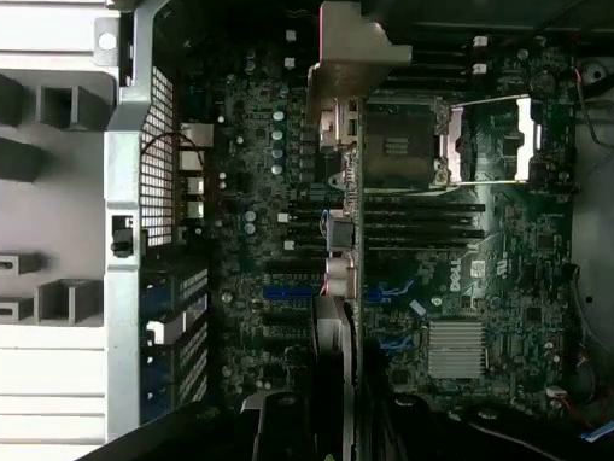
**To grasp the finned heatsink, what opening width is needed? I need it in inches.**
That'd be about 1.7 inches.

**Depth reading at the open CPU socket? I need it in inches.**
The open CPU socket sits about 14.3 inches away.

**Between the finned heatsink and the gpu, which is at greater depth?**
The finned heatsink lies farther out.

